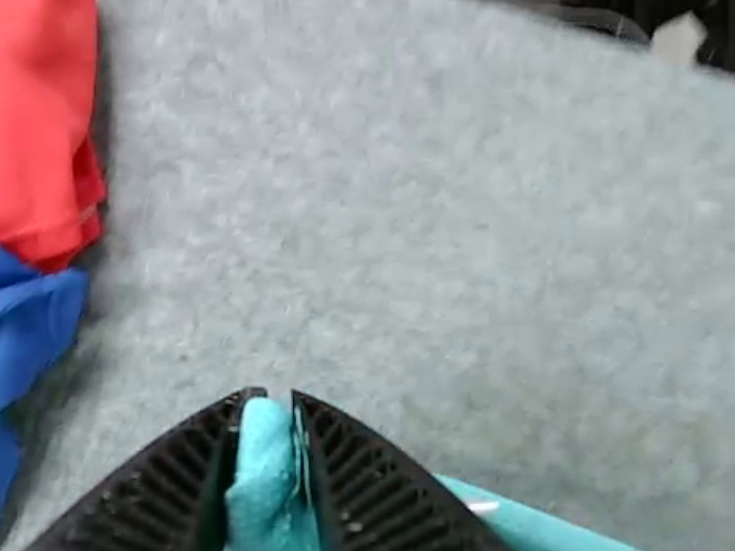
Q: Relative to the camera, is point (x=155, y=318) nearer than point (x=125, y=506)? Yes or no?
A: no
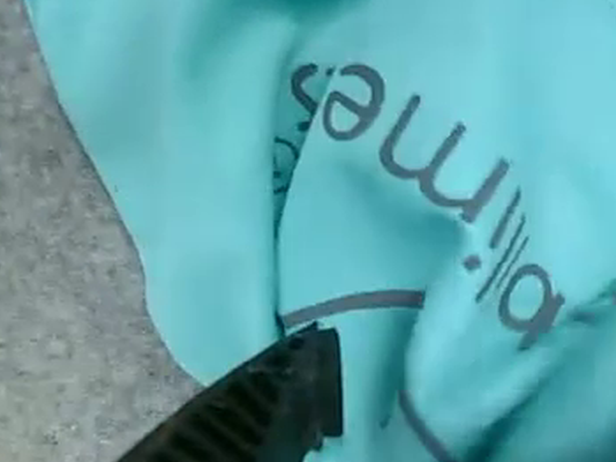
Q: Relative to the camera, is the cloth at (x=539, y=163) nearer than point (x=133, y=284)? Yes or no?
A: yes
